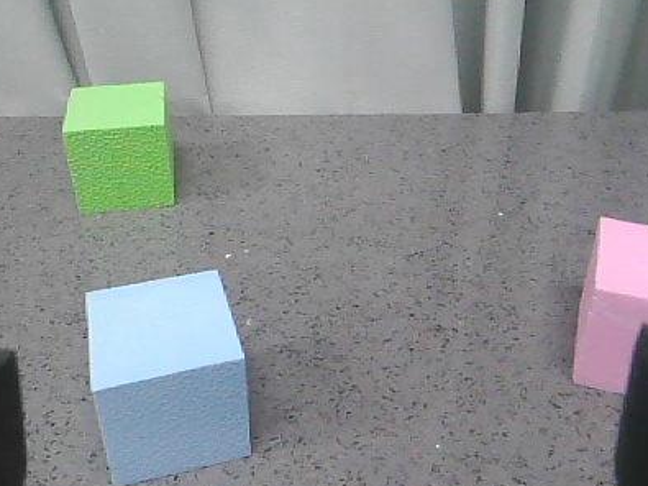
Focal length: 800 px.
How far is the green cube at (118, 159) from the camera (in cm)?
52.9
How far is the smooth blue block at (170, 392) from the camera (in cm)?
34.9
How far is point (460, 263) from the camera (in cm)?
47.1
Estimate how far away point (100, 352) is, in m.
0.33
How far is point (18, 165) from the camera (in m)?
0.57
